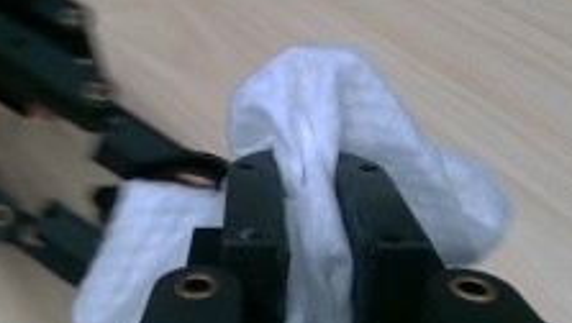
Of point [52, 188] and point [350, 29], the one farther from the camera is point [350, 29].
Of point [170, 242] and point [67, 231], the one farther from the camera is point [67, 231].
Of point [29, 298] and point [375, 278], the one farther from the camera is point [29, 298].
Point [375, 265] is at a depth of 3in.
